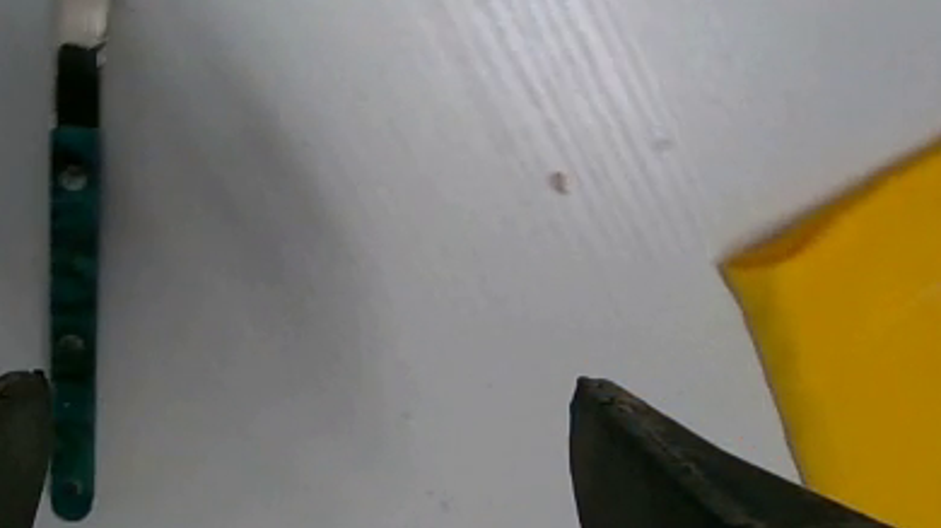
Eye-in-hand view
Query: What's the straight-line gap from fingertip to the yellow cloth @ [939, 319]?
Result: Around 221 mm, I'd say.
